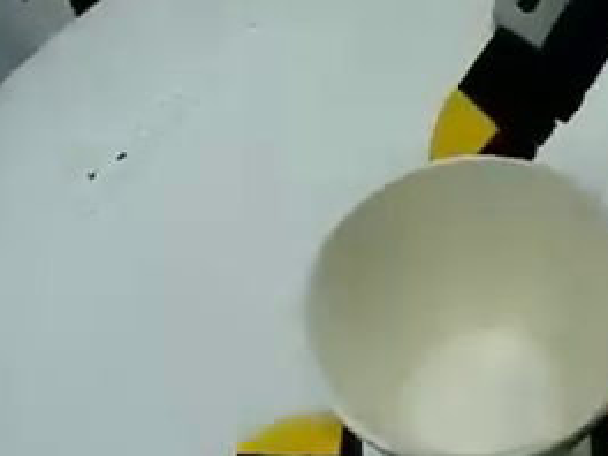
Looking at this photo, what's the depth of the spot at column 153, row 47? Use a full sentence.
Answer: The depth at the spot at column 153, row 47 is 57.2 centimeters.
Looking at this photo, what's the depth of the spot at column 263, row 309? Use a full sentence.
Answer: The depth at the spot at column 263, row 309 is 26.5 centimeters.
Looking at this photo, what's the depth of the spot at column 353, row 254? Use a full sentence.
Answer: The depth at the spot at column 353, row 254 is 11.3 centimeters.
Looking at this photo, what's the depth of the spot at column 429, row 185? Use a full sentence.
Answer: The depth at the spot at column 429, row 185 is 11.2 centimeters.
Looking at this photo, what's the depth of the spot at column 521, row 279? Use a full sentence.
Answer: The depth at the spot at column 521, row 279 is 10.9 centimeters.
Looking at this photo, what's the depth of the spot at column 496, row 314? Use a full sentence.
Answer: The depth at the spot at column 496, row 314 is 11.4 centimeters.
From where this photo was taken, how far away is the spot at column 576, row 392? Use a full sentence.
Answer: The spot at column 576, row 392 has a depth from the camera of 9.0 centimeters.
